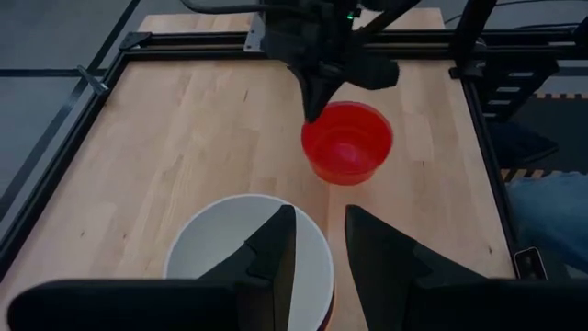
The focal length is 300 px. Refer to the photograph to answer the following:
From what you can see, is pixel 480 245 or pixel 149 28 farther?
pixel 149 28

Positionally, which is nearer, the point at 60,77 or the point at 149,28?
the point at 149,28

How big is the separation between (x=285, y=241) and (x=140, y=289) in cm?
4.4

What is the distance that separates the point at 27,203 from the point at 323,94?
505mm

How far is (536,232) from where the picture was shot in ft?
1.447

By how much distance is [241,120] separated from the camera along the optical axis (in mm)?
566

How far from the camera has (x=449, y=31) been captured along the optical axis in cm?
63.8

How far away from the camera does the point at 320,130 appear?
428 mm

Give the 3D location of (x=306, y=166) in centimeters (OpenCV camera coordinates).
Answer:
(1.7, -0.3, 50.0)

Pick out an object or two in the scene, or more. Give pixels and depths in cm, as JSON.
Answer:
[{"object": "white bowl", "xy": [215, 236], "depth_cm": 31.0}]

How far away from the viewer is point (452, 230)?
426 mm

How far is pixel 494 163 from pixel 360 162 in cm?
23.6

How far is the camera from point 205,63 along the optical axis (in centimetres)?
66.5

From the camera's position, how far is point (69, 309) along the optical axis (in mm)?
35

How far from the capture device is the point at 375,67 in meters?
0.317

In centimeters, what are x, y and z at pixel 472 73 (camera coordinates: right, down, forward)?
(34.8, -18.8, 58.1)

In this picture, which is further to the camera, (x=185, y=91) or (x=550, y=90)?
(x=550, y=90)

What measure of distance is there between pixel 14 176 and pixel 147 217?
1.527 meters
